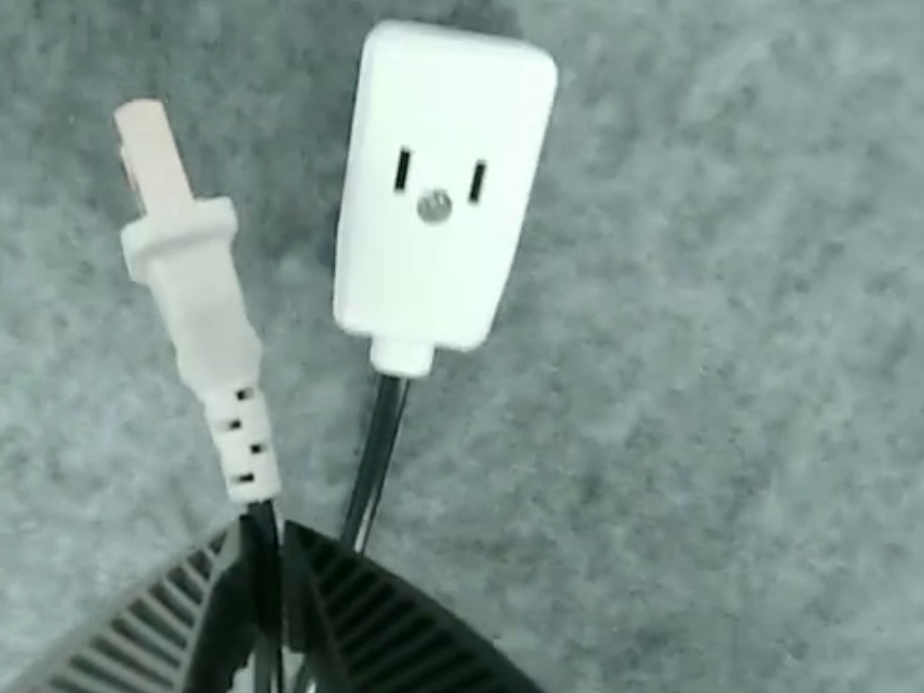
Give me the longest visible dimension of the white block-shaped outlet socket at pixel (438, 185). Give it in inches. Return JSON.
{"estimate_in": 2.3}
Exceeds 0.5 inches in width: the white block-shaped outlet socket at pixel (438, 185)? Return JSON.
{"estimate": true}
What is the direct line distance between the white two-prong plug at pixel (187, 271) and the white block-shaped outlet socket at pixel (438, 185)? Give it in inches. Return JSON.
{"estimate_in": 1.8}
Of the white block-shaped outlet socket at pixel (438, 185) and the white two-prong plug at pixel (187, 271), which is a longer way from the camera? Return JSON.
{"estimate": "white block-shaped outlet socket"}
